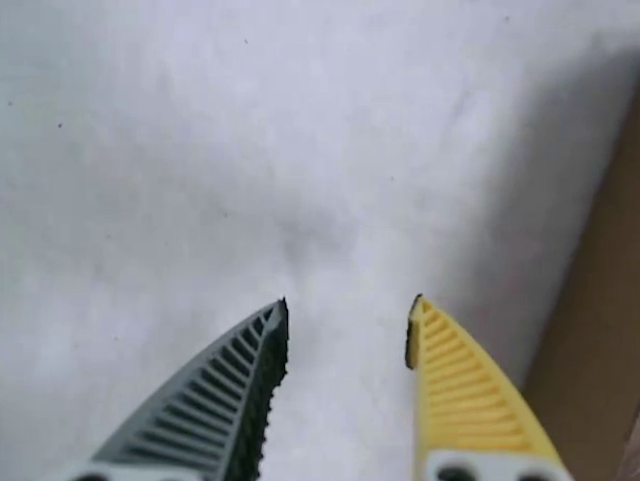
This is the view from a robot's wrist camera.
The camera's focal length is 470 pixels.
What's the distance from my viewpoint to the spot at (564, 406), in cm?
Looks like 13.0cm.
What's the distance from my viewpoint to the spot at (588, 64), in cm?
Looks like 14.7cm.
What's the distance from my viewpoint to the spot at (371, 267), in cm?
Looks like 15.1cm.
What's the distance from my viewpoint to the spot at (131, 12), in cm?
Looks like 14.7cm.
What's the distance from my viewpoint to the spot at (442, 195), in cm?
Looks like 15.0cm.
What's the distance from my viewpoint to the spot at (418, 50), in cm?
Looks like 14.7cm.
